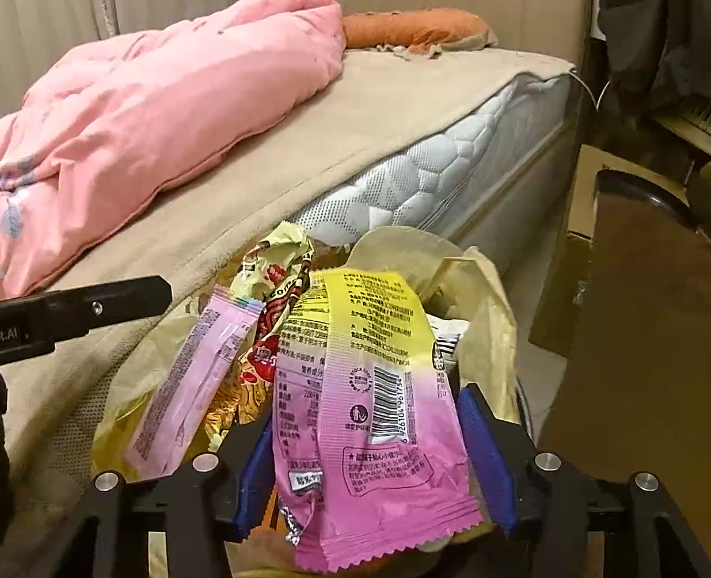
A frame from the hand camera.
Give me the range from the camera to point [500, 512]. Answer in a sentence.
The camera depth at point [500, 512] is 2.5 inches.
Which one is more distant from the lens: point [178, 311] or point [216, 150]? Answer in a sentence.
Of point [178, 311] and point [216, 150], the one sitting further away is point [216, 150].
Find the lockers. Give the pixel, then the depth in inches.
No lockers in view, so I can't say.
